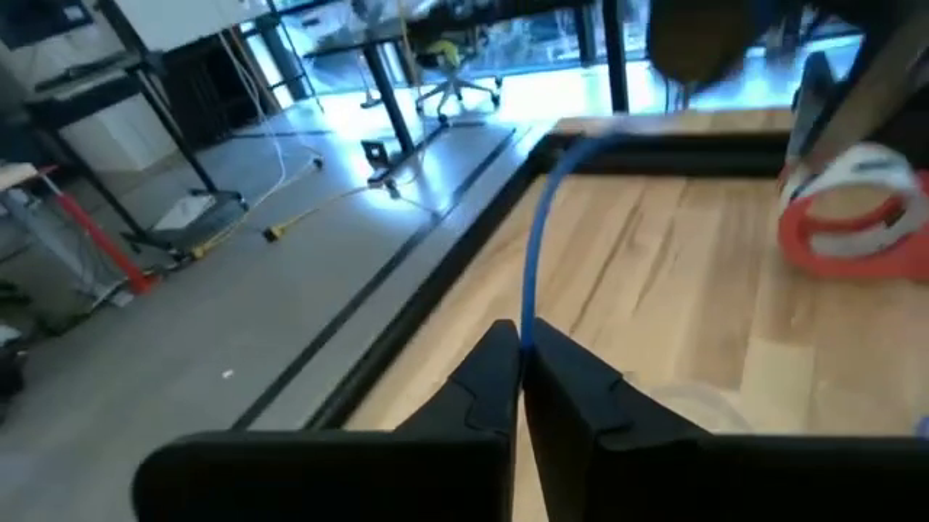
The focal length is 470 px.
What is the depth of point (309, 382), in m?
1.647
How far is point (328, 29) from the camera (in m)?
2.341
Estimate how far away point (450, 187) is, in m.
2.522
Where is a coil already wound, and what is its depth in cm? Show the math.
Pixel: (873, 245)
Edge pixels: (853, 147), (853, 277)
Apparent size = 277 - 147 = 130 px
True size ≈ 9.6 cm
Distance from the camera = focal length · true size / apparent size = 470 · 9.6 / 130 = 34.7 cm
